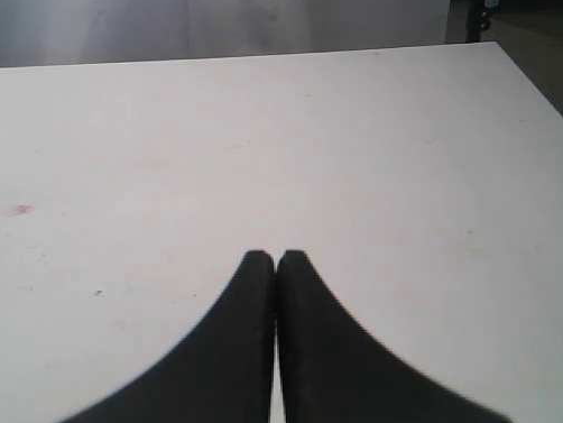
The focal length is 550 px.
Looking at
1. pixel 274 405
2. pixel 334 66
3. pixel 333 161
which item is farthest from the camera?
pixel 334 66

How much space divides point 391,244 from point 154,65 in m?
0.408

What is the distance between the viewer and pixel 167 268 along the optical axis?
0.384 metres

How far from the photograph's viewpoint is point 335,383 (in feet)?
0.226

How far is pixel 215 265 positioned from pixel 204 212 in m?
0.060

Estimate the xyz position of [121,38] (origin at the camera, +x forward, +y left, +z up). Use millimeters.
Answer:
(781, 231, 250)

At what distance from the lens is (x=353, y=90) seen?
586mm

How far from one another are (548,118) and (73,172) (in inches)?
17.23

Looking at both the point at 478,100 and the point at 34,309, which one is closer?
the point at 34,309

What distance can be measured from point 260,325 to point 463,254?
325 millimetres

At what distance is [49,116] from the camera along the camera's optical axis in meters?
0.568

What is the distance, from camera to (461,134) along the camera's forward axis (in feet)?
1.665

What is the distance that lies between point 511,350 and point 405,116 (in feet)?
0.899

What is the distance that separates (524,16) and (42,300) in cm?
293.6

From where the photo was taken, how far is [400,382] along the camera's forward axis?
70mm

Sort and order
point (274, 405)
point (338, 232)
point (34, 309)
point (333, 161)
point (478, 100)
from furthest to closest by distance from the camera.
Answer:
point (478, 100), point (333, 161), point (338, 232), point (34, 309), point (274, 405)

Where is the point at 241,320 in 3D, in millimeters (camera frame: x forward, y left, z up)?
(87, 6, -17)

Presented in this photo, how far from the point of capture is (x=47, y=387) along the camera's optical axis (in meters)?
0.314

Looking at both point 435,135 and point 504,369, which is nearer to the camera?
point 504,369

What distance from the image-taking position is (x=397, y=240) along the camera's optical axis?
15.67 inches

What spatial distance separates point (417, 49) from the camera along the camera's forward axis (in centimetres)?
66.5

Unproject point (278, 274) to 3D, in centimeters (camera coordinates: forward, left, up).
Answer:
(10.5, 0.1, -1.2)
